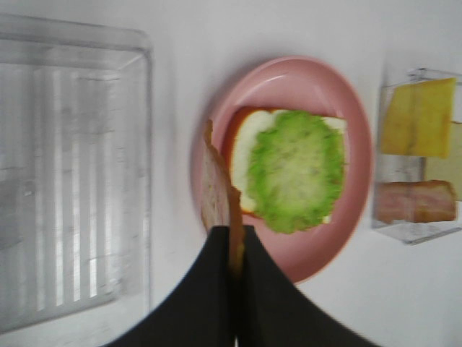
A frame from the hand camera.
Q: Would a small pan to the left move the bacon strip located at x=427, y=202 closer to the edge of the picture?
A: yes
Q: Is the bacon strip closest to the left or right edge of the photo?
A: right
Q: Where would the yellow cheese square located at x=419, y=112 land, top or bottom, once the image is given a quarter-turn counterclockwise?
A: top
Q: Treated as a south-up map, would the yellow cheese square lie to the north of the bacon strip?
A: no
